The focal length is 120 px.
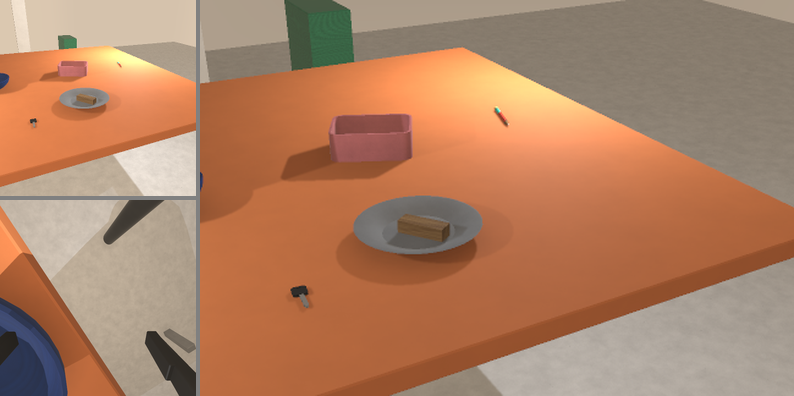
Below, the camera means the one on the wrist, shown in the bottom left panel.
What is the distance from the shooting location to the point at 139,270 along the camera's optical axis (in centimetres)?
100.5

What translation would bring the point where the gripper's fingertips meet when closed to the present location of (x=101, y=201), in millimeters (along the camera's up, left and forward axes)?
(727, -36, 755)

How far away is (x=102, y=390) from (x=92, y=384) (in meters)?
0.017

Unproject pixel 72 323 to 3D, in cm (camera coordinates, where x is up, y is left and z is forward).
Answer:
(-2.7, 2.6, 12.0)

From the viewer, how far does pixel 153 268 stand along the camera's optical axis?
102.2 centimetres

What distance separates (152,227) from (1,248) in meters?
1.132

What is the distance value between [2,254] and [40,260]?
0.875 meters

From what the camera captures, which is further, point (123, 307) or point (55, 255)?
point (123, 307)

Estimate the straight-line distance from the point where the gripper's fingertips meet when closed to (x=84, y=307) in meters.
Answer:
0.911

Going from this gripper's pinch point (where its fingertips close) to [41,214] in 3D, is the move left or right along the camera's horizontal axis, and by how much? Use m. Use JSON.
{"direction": "left", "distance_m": 0.376}

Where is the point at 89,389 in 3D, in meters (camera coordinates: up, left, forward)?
(-0.106, 0.010, 0.135)

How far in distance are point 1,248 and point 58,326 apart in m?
0.079

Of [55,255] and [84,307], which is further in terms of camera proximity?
[84,307]

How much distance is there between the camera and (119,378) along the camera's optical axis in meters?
1.223

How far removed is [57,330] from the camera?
4.45 inches

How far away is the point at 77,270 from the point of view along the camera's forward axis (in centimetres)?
91.7

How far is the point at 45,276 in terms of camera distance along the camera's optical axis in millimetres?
120

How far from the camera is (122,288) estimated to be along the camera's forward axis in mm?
1015

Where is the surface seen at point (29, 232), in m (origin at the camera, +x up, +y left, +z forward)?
(0.454, 0.476, 0.809)

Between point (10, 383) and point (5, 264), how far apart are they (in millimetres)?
112

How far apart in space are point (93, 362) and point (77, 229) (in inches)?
36.95

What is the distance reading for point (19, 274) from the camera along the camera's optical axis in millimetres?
97

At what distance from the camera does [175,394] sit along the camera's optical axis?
1428 mm

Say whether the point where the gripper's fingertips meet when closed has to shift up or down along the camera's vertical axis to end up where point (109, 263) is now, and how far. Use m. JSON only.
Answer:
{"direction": "up", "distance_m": 0.314}
